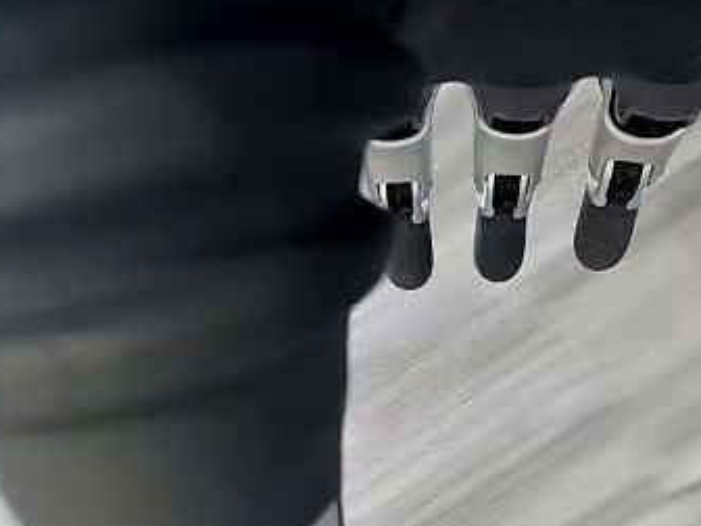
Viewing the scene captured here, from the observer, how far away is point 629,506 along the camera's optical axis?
0.518m

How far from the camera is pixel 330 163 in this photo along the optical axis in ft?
0.185

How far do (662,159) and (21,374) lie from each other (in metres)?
0.133

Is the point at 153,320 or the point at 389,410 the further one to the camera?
the point at 389,410

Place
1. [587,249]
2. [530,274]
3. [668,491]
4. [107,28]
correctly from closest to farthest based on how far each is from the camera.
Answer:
1. [107,28]
2. [587,249]
3. [668,491]
4. [530,274]

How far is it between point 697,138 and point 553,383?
27.6 cm

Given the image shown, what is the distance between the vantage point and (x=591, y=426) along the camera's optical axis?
1.817 ft

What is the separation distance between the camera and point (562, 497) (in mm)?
550

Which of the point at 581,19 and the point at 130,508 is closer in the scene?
the point at 130,508

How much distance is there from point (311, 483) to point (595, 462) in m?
0.557

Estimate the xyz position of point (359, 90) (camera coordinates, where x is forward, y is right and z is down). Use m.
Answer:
(0.057, 0.001, -0.015)

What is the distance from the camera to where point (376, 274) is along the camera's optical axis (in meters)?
0.064

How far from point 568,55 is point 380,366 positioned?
616 mm

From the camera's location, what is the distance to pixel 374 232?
62 mm

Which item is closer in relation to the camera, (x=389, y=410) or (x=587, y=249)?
(x=587, y=249)

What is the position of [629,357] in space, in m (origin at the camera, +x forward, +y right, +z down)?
(0.554, 0.260, 0.088)

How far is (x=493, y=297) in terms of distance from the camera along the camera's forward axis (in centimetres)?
64.0

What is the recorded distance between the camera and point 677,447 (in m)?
0.511

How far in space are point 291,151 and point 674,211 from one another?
0.610 meters

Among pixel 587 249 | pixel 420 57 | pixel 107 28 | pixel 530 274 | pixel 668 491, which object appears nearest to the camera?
pixel 107 28

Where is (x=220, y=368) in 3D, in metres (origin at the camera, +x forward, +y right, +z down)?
(0.054, -0.010, 0.009)

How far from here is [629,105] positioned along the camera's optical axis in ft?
0.384

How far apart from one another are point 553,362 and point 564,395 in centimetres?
3.4
